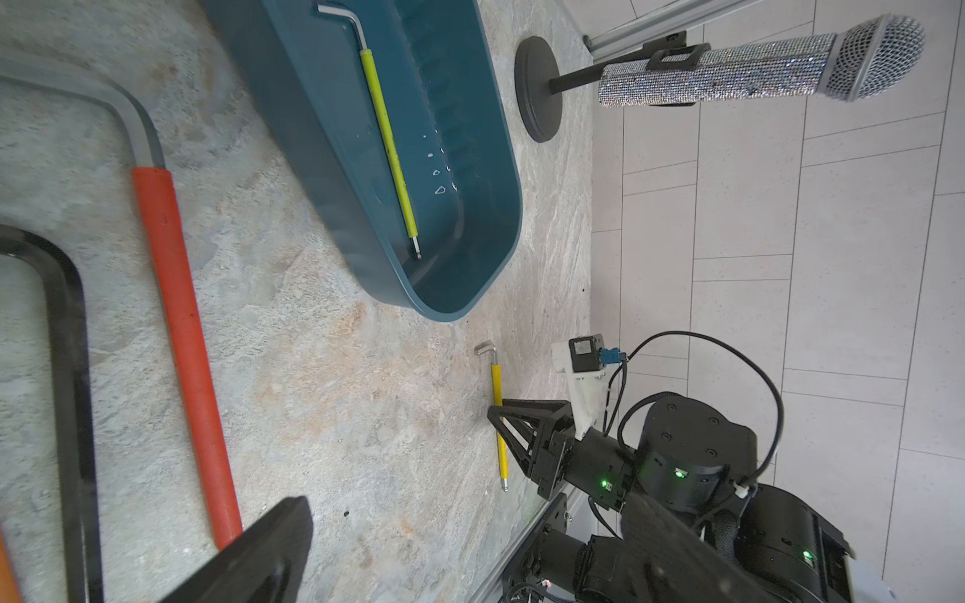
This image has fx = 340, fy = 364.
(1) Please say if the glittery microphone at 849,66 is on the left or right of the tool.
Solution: Right.
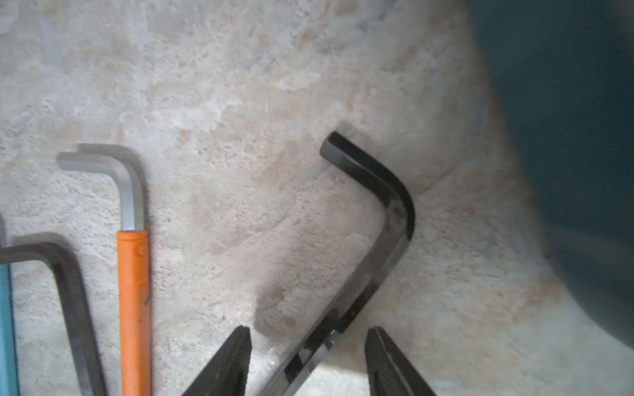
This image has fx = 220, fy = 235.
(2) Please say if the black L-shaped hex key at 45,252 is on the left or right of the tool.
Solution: Left.
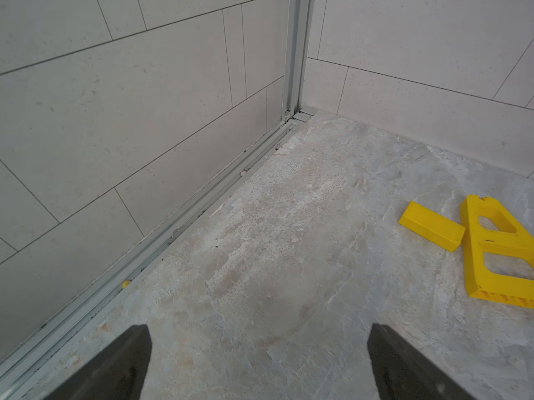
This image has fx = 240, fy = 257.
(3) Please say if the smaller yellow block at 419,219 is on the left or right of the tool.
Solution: Right.
